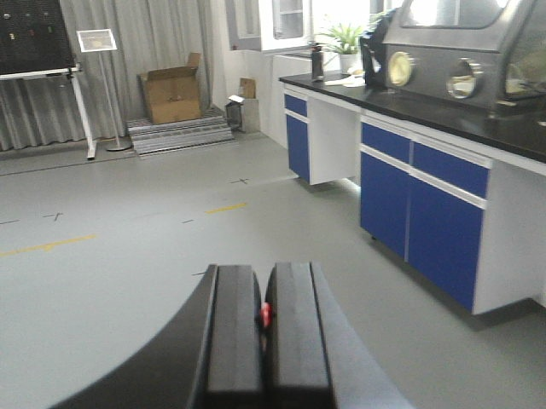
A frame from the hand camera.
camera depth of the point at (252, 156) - 368 cm
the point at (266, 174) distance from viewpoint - 324 cm
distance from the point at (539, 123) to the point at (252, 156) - 253 cm
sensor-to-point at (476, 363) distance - 140 cm
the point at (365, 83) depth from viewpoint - 228 cm
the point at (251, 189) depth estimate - 297 cm
